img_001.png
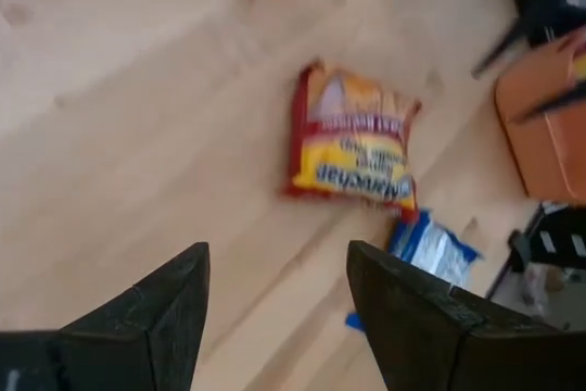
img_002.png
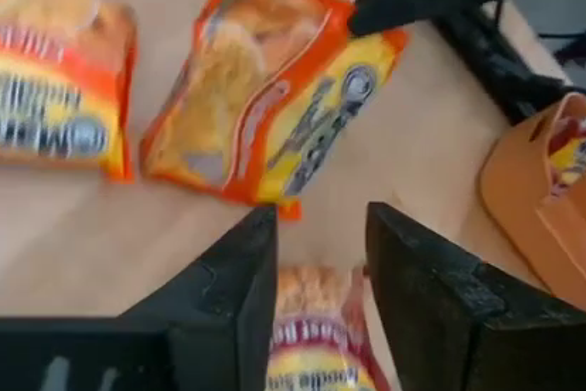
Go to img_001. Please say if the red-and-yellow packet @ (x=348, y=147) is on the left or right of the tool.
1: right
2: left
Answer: 1
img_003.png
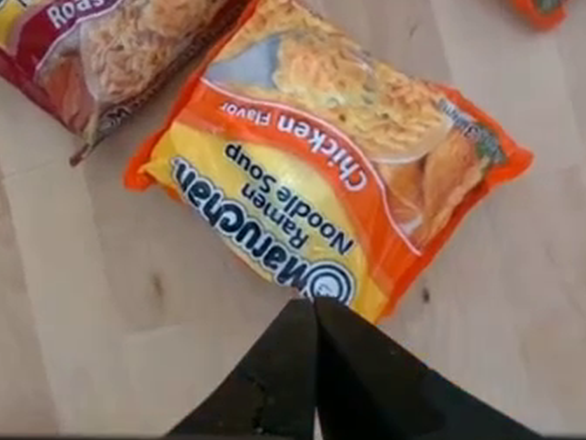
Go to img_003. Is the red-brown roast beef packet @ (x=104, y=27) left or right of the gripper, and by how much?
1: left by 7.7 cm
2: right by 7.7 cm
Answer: 1
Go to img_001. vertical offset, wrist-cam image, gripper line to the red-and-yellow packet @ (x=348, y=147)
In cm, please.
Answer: up by 0.2 cm
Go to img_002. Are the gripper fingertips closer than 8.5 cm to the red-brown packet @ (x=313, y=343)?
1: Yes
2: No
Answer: 2
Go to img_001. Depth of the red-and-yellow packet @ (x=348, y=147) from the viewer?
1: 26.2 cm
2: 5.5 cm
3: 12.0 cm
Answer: 1
